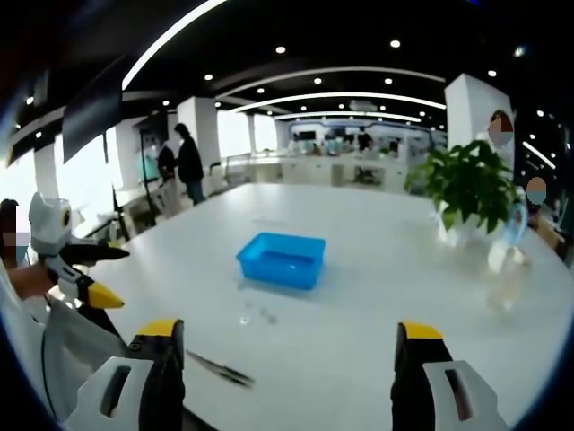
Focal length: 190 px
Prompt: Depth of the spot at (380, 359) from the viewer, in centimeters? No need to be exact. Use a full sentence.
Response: Looking through the camera, the spot at (380, 359) is about 21 cm away.

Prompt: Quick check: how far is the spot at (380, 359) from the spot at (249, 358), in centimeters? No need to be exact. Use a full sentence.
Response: The actual distance between the spot at (380, 359) and the spot at (249, 358) is close to 20 cm.

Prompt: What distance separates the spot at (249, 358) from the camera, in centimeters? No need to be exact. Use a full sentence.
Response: The spot at (249, 358) appears at a camera distance of 23 cm.

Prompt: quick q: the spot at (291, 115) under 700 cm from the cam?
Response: Yes.

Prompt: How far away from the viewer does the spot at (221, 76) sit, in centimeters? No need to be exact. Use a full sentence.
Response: Along the camera's viewing axis, the spot at (221, 76) is 238 cm out.

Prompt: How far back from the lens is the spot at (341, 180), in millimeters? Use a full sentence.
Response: The range from the camera to the spot at (341, 180) is 2848 mm.

